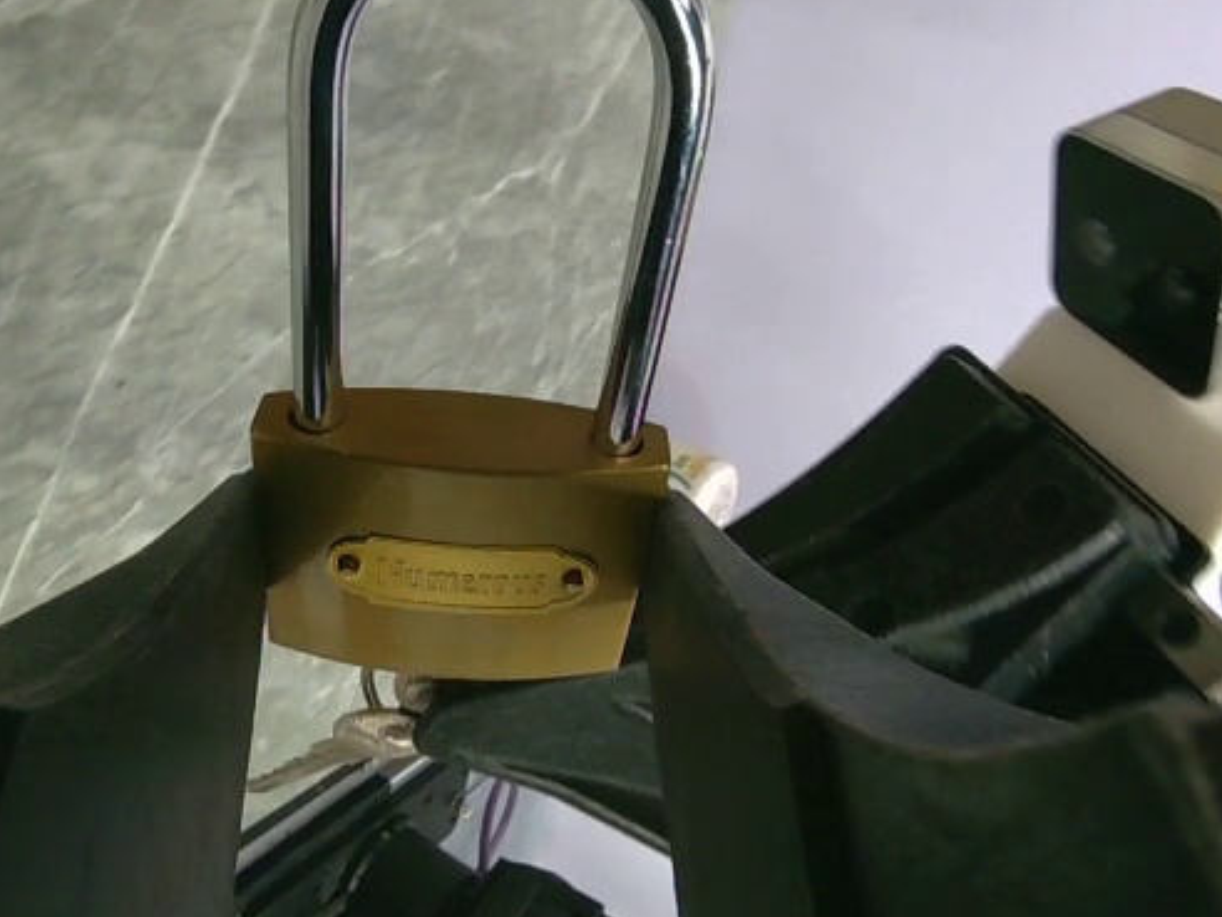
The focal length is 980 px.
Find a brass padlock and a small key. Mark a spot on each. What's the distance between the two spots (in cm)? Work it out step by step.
Brass padlock: pixel (458, 535), depth ≈ 13.1 cm
Small key: pixel (371, 734), depth ≈ 17.4 cm
Gap in the image plane ≈ 4.6 cm
Depth gap = 17.4 - 13.1 = 4.3 cm
Straight-line distance = sqrt(gap in the image plane^2 + depth gap^2) = sqrt(4.6^2 + 4.3^2) = 6.3 cm
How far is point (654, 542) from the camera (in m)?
0.132
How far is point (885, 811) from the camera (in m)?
0.053
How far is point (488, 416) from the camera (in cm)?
13.5
